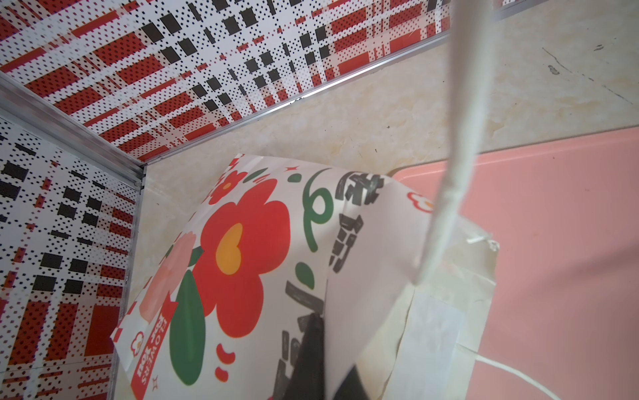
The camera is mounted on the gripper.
* **closer one (the spot at (492,192), the spot at (59,257)):** the spot at (492,192)
* **viewer distance to the spot at (447,102):** 30.9 centimeters
* **viewer distance to the spot at (373,15):** 41.8 centimeters
* **the spot at (552,160) z distance from camera:** 28.6 centimeters
* **range to the spot at (537,202):** 27.0 centimeters
* **estimated 3D distance, the spot at (447,102) to the spot at (373,15):** 23.8 centimeters
